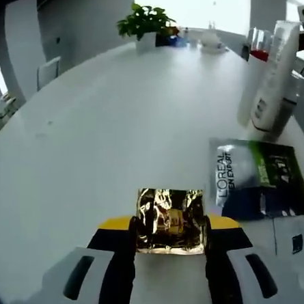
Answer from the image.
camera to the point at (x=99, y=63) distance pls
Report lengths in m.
0.676 m
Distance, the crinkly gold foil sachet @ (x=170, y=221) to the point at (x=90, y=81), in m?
0.529 m
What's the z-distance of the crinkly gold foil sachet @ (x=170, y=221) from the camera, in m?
0.114 m
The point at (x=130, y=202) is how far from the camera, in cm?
15.2 cm
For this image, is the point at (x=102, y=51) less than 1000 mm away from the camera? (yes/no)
No
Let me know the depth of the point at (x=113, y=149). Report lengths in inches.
8.2 in
